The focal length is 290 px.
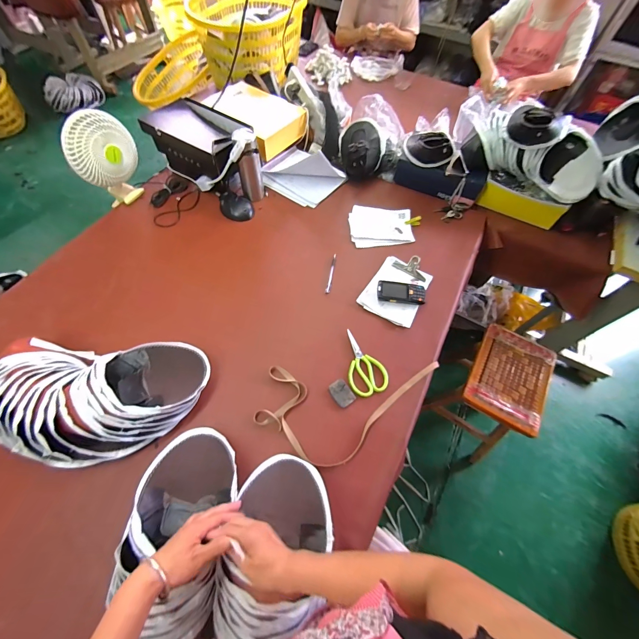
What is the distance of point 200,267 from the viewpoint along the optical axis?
35.41 inches

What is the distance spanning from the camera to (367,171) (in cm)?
117.7

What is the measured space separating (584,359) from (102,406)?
2.173 m

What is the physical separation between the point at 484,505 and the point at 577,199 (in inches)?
50.14

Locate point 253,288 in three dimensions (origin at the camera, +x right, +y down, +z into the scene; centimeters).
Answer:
(-20.2, -9.4, 90.3)

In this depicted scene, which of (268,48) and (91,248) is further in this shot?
(268,48)

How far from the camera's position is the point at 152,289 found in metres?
0.857

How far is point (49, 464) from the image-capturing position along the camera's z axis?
62.8 cm

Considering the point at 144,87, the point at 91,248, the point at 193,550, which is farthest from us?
the point at 144,87

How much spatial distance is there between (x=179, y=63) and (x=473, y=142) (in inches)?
78.99

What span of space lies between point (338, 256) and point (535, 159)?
0.748 metres

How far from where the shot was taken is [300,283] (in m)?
0.933

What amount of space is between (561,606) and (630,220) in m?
1.635

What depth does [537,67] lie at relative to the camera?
5.191 feet

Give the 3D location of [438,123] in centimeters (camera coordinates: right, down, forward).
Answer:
(52.7, -86.4, 129.8)

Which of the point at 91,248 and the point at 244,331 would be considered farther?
the point at 91,248

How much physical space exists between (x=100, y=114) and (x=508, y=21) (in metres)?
1.995

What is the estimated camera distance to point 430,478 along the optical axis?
1.401m

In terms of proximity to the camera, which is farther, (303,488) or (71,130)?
(71,130)

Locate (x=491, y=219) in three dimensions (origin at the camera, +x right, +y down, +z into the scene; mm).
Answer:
(656, -382, 1124)

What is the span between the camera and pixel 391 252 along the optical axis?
3.289 feet

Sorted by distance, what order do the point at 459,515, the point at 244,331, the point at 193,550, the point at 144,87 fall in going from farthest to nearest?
1. the point at 144,87
2. the point at 459,515
3. the point at 244,331
4. the point at 193,550

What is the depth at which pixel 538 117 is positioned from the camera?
947 mm
